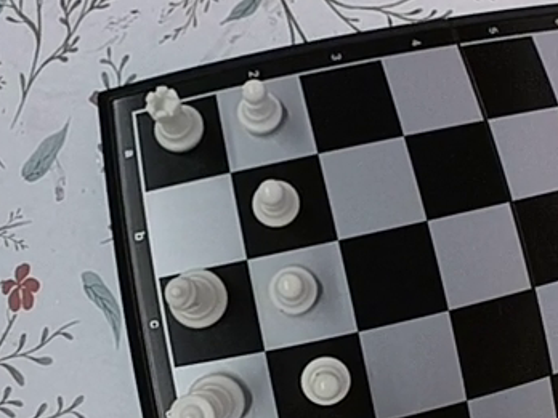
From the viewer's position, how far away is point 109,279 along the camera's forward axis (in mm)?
204

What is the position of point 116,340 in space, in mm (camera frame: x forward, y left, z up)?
(198, 62, -50)

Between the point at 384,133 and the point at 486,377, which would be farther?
the point at 384,133

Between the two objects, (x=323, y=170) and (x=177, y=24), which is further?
(x=177, y=24)

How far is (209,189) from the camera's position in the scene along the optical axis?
0.627ft

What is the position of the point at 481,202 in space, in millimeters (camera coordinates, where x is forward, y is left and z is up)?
(183, -71, 2)

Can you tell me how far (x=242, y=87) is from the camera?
19.9 centimetres

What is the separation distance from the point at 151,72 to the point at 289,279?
109 millimetres

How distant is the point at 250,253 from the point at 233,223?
0.012m

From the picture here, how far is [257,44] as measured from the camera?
0.221 meters

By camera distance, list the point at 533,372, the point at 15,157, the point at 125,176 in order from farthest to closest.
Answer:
the point at 15,157, the point at 125,176, the point at 533,372

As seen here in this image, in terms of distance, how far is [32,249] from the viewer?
20.8cm

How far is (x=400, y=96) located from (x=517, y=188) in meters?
0.054

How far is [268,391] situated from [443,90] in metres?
0.124

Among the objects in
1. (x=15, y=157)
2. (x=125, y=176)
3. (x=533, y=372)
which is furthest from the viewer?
(x=15, y=157)

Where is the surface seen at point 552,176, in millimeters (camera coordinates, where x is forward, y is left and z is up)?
(183, -100, 12)

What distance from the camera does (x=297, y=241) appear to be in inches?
7.27

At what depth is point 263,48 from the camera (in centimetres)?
22.0

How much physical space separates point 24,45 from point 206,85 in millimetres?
102

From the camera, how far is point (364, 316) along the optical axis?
17.7 cm

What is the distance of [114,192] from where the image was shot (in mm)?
194

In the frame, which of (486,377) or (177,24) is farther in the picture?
(177,24)

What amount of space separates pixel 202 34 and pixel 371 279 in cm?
12.5
